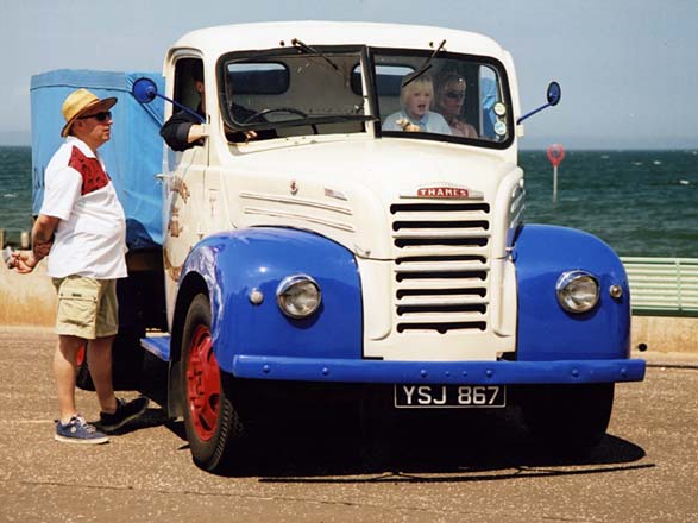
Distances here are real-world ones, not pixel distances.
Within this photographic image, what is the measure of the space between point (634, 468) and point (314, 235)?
212 cm

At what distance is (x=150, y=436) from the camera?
32.8 ft

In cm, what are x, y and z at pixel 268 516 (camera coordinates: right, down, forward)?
(-37, 116, 780)

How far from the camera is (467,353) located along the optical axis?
28.5 ft

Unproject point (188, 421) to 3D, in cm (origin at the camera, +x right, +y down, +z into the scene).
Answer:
(-86, 85, 918)

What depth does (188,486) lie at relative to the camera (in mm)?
8466

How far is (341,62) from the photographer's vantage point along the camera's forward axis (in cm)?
995

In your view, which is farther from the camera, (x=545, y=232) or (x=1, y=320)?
(x=1, y=320)

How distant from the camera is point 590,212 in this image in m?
74.8

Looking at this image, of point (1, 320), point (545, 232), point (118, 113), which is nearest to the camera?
point (545, 232)

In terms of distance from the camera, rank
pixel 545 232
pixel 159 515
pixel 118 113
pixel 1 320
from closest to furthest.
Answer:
pixel 159 515 < pixel 545 232 < pixel 118 113 < pixel 1 320

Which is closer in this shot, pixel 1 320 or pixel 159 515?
pixel 159 515

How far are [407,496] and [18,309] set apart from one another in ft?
31.4

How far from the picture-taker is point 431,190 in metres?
8.62

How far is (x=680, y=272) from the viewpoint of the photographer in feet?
57.4

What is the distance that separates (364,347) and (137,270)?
11.3 feet

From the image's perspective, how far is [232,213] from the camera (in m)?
9.54

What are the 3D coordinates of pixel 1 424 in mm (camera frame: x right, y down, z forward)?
(-2065, 972, 10228)

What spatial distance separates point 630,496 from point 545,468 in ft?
2.60

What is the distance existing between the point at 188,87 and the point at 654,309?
8.48 meters

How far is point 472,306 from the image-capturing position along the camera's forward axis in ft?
28.6

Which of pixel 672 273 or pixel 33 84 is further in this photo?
pixel 672 273

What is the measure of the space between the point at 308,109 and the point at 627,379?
2.45 m
